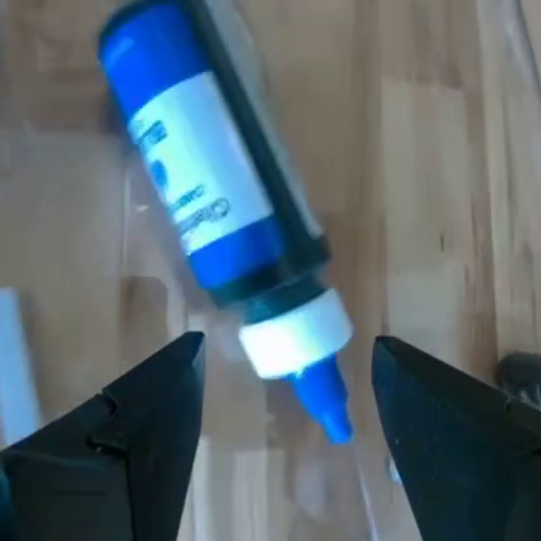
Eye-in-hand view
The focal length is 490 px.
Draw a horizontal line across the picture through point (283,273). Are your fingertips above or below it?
below
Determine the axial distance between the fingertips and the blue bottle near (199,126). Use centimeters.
1.7 centimeters
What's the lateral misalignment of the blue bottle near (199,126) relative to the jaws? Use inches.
left 0.9 inches
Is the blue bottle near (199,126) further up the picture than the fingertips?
yes
